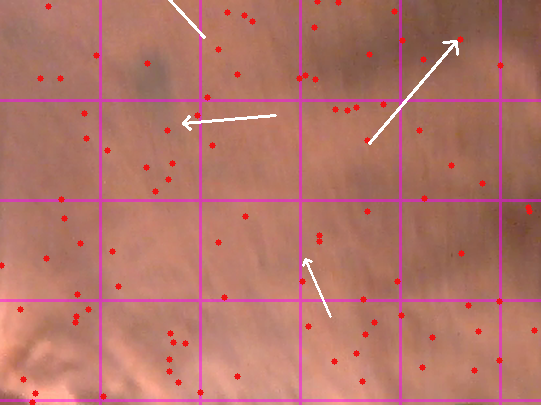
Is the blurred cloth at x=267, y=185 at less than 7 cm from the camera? No.
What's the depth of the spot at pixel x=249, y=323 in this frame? Around 19.2 cm.
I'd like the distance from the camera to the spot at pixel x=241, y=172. Around 17.3 cm.
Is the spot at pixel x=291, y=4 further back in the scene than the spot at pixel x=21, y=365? No.
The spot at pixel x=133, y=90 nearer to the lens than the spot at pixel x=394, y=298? No.
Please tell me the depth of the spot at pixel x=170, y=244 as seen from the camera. Around 20.6 cm.
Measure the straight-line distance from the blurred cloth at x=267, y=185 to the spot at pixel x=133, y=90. Around 6.6 cm.
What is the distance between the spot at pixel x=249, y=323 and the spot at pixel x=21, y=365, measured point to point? Around 23.1 cm.
